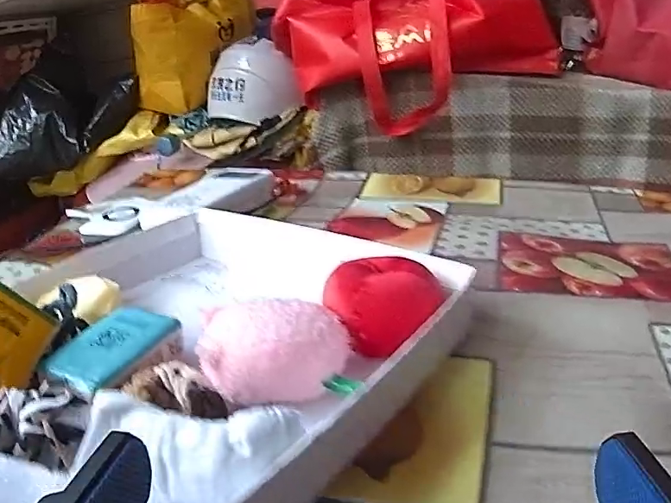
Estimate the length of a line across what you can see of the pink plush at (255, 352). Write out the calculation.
True size ≈ 7.4 cm
Edge pixels: (197, 356), (351, 347)
Size in the image = √((351 - 197)² + (356 - 347)²) = 154 px
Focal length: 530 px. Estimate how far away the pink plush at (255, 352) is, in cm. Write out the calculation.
Distance = focal length · true size / size in the image = 530 · 7.4 / 154 = 25.5 cm
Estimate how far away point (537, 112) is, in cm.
67.9
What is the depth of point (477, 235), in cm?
46.7
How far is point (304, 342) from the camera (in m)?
0.246
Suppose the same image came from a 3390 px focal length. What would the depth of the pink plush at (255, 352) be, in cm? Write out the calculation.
Distance = focal length · true size / size in the image = 3390 · 7.4 / 154 = 162.9 cm
